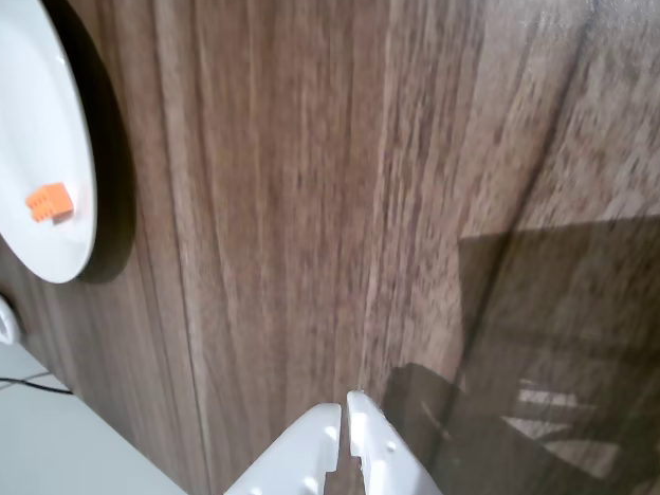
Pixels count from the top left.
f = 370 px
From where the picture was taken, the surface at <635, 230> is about 9.0 centimeters away.
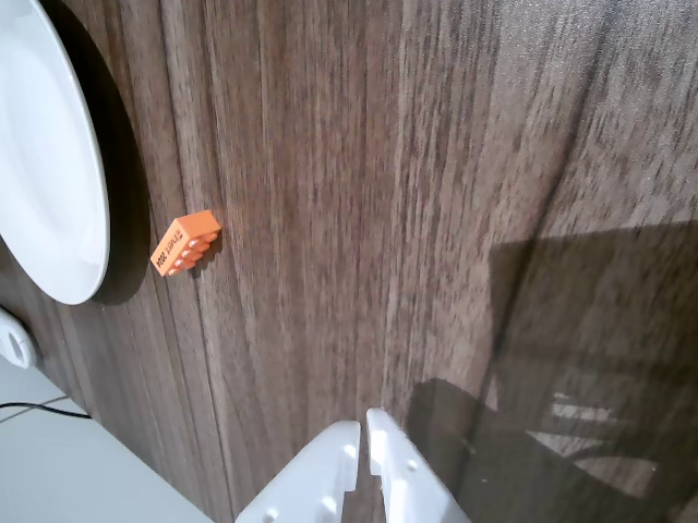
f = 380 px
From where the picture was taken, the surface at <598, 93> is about 8.2 centimeters away.
